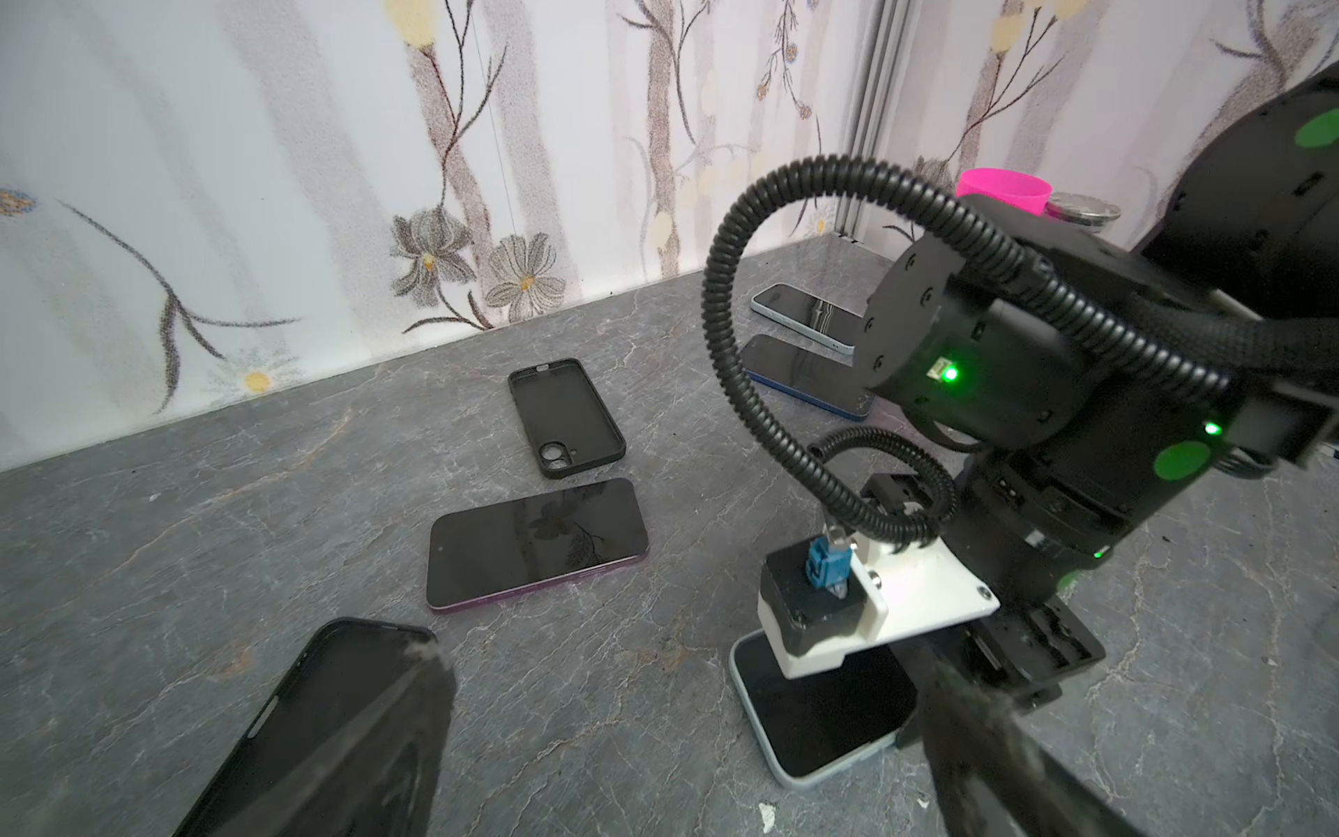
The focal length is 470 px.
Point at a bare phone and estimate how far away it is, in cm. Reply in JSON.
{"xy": [513, 547], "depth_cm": 32.5}
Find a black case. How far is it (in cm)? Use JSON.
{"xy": [565, 413], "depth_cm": 43.7}
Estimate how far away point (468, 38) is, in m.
0.447
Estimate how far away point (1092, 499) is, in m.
0.168
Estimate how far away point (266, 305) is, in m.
0.450
